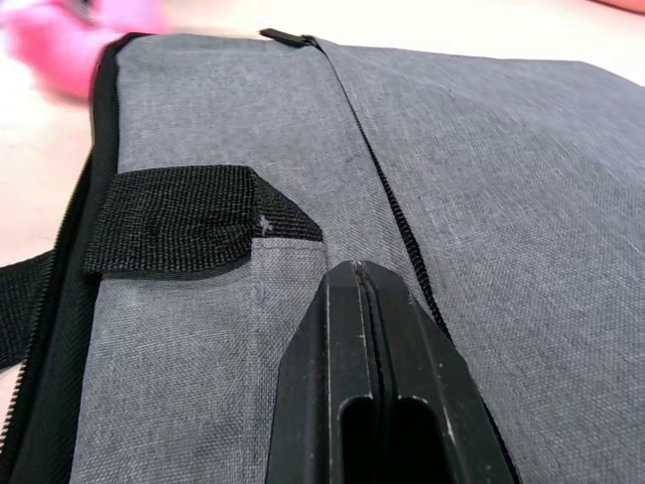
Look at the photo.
**Question:** Which is at a greater distance from the camera, pixel (476, 341) or pixel (629, 135)? Reply in plain English.
**Answer:** Between pixel (629, 135) and pixel (476, 341), the one that lies farther from the camera is pixel (629, 135).

**Question:** Distance of pixel (375, 53) from the lens? Reply in plain English.
**Answer:** Along the camera's viewing axis, pixel (375, 53) is 18 centimeters out.

**Question:** Let me know the depth of pixel (607, 252). Reply in plain English.
**Answer:** Pixel (607, 252) sits 10 centimeters from the camera.

**Question:** how far apart pixel (579, 293) and pixel (607, 252)
Reply in plain English.
**Answer:** The 3D distance between pixel (579, 293) and pixel (607, 252) comes to 2 centimeters.

**Question:** What depth would a depth sensor at the camera report for pixel (506, 350)? Reply in plain English.
**Answer:** Pixel (506, 350) has a depth from the camera of 8 centimeters.

